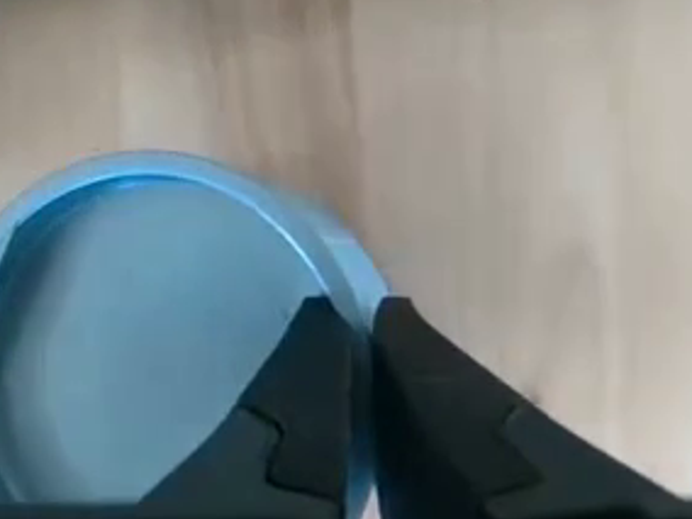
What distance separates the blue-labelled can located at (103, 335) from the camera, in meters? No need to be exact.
0.12 meters.

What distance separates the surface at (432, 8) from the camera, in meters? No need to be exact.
0.14 meters.

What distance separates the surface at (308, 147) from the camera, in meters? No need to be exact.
0.15 meters.

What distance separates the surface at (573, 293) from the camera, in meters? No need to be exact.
0.15 meters.

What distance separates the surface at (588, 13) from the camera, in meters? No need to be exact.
0.14 meters.

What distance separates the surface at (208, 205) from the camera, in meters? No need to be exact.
0.11 meters.

